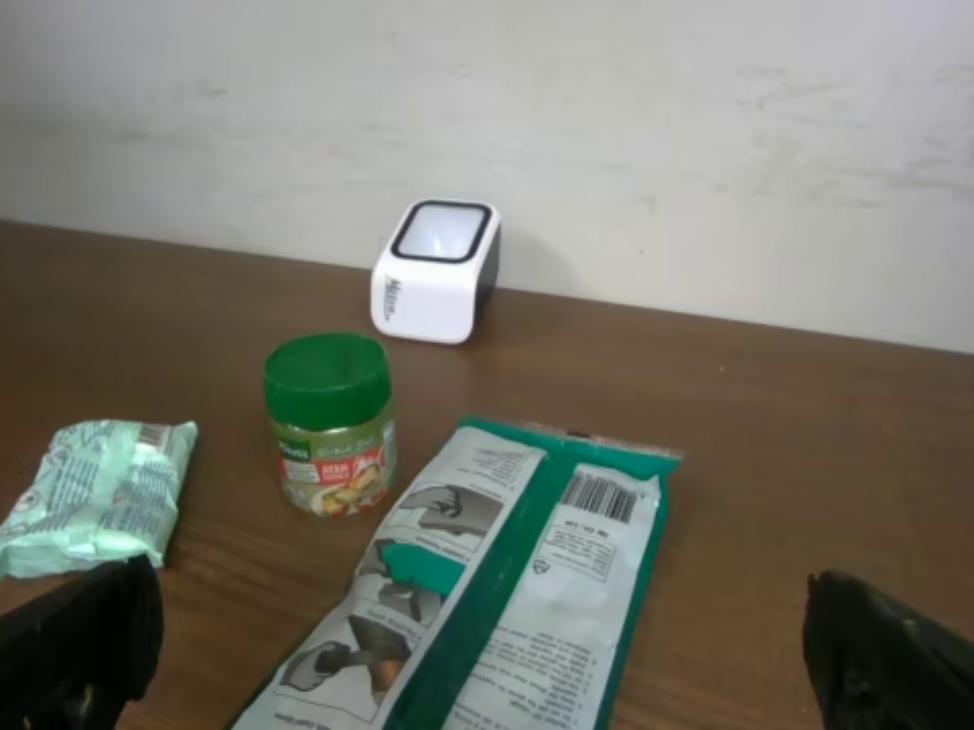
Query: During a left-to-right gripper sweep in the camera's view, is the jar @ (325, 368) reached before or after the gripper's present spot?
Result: Before
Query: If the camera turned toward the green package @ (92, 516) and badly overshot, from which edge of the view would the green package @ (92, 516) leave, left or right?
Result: Right
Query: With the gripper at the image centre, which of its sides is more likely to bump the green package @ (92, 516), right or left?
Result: Left
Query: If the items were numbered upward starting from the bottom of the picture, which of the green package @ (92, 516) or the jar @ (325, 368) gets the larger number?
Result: The jar
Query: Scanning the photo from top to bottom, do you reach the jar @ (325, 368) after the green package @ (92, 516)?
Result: No
